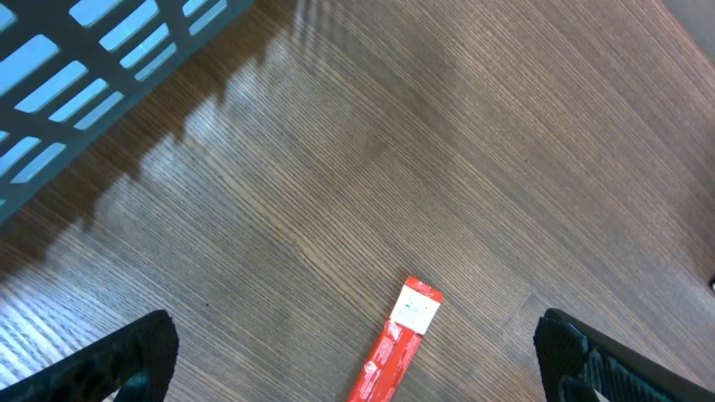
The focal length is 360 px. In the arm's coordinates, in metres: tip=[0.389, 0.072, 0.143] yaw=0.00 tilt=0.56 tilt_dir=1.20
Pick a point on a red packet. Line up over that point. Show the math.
Red packet: at (418, 303)
Where the gripper would land: (306, 264)
Error right in the picture ≈ 0.078 m
Error up in the picture ≈ -0.028 m
Picture right, in the arm's axes = (cos(yaw), sin(yaw)) = (cos(0.00), sin(0.00)) = (1.000, 0.000)
Picture up, in the arm's axes = (-sin(yaw), cos(yaw)) = (0.000, 1.000)
Move = error right * picture right + error up * picture up = 0.078 * (1.000, 0.000) + (-0.028) * (0.000, 1.000) = (0.078, -0.028) m
New position = tip + move = (0.389, 0.072) + (0.078, -0.028) = (0.467, 0.044) m
Length of the move = sqrt(0.078^2 + (-0.028)^2) = 0.083 m
Lined up to begin with (within 0.02 m)? 0.083 >= 0.02, so no
